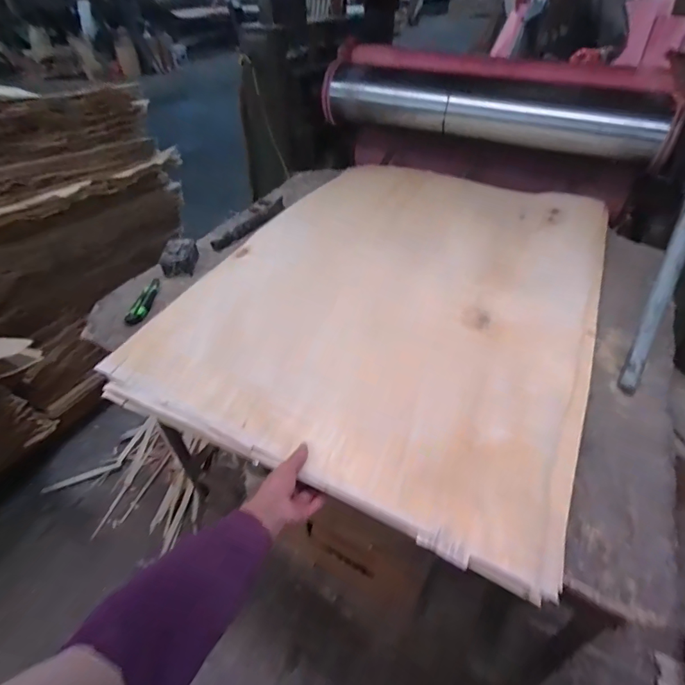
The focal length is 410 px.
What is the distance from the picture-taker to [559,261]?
3.304 feet

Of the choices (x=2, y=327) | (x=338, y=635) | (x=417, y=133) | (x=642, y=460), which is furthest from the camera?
(x=417, y=133)

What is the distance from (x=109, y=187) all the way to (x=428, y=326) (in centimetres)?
119.0

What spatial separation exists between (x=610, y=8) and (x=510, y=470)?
215.7 cm

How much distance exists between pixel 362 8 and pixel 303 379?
1.749 metres

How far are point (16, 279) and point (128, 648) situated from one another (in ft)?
4.158

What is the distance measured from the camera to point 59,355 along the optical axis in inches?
54.66

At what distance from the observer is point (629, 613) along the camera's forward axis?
0.514 meters

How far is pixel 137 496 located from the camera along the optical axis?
1.455 m

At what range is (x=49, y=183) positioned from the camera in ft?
4.064

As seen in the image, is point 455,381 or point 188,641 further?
point 455,381

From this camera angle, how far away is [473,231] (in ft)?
3.654

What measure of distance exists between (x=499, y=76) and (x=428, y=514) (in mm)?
1752

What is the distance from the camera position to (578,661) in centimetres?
111.1

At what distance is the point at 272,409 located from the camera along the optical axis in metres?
0.716

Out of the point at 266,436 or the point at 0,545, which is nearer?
the point at 266,436

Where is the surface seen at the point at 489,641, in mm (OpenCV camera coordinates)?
(375, 765, 1036)

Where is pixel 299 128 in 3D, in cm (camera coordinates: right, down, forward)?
(-17.0, -85.1, 161.2)

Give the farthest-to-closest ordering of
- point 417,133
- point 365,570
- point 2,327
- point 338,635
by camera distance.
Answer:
point 417,133 > point 2,327 > point 338,635 > point 365,570

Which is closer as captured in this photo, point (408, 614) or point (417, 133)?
point (408, 614)

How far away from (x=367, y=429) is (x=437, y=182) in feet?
3.306

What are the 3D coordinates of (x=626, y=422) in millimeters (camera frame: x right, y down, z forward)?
(504, 143, 718)

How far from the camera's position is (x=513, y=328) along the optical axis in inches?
32.23
